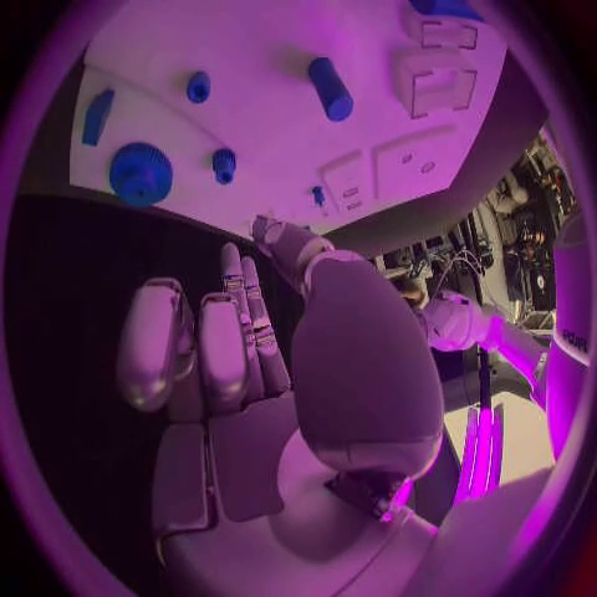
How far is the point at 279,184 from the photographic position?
0.187 m

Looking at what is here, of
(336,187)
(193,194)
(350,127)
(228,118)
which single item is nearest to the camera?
(228,118)

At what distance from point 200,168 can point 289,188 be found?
0.354 feet

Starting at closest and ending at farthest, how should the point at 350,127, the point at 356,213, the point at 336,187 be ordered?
the point at 350,127
the point at 336,187
the point at 356,213

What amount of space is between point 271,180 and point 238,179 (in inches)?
1.55

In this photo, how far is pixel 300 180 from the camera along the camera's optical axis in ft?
0.616

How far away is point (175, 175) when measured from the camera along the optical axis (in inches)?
4.92

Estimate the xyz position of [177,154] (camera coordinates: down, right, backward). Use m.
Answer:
(-0.100, -0.102, -0.106)

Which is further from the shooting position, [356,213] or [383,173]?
[356,213]

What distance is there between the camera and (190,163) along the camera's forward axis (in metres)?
0.121

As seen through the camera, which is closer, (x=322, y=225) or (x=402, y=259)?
(x=322, y=225)

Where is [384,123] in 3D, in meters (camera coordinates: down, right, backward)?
(-0.137, 0.090, -0.117)

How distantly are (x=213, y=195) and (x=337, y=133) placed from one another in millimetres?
146

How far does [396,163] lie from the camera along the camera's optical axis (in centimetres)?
16.1

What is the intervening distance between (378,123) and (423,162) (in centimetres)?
9.7

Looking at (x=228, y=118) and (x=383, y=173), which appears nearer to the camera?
(x=228, y=118)

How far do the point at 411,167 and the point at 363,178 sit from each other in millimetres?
70

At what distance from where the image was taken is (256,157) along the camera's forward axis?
14.0 cm

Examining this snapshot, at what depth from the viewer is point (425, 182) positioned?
0.650ft

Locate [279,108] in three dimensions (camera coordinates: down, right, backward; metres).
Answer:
(-0.117, -0.011, -0.099)

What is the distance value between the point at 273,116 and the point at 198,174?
0.087 m

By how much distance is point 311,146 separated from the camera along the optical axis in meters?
0.141

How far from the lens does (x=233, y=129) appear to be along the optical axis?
106 mm
